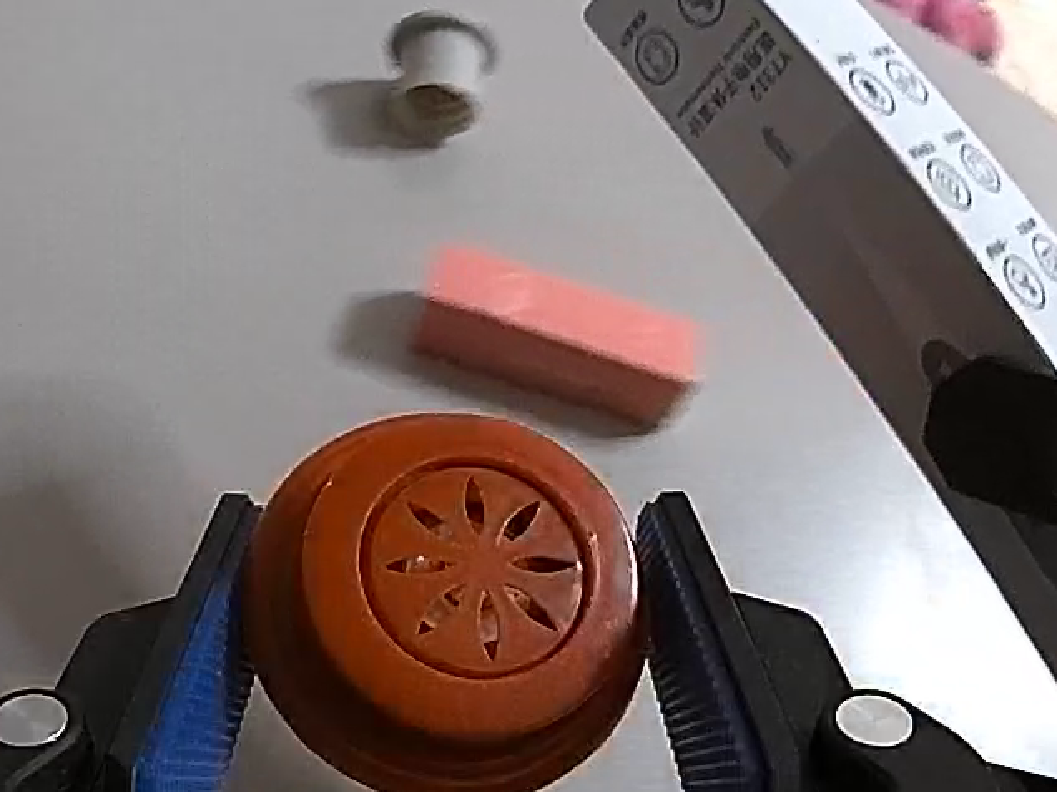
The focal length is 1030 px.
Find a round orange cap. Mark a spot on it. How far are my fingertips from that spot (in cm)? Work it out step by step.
Where the fingertips would meet: at (454, 565), depth ≈ 13.1 cm
Round orange cap: at (439, 600), depth ≈ 9.5 cm
Forward = object depth − fingertip depth = 9.5 − 13.1 = -3.6 cm
Right of the fingertips ≈ -0.1 cm
Down from the fingertips ≈ -0.6 cm
Total distance = √(forward² + right² + down²) = √((-3.6)² + (-0.1)² + (-0.6)²) = 3.7 cm
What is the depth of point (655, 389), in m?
0.23
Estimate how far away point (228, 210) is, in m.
0.26
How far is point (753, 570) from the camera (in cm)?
22.1
